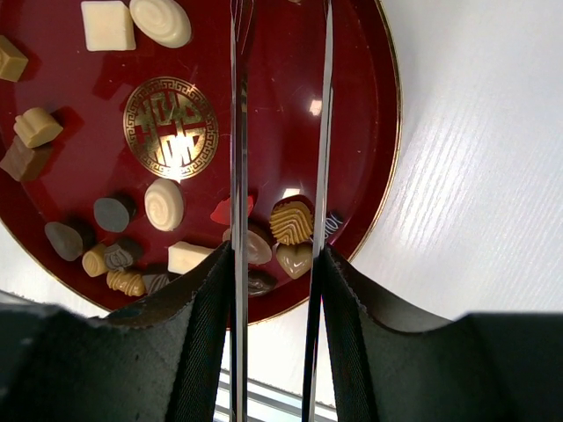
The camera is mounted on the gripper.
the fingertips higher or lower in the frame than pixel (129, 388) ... Higher
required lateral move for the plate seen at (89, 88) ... Left
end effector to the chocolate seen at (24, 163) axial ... 0.102 m
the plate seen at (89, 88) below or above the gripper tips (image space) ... Above
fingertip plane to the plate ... 0.135 m
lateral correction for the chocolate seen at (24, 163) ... Left
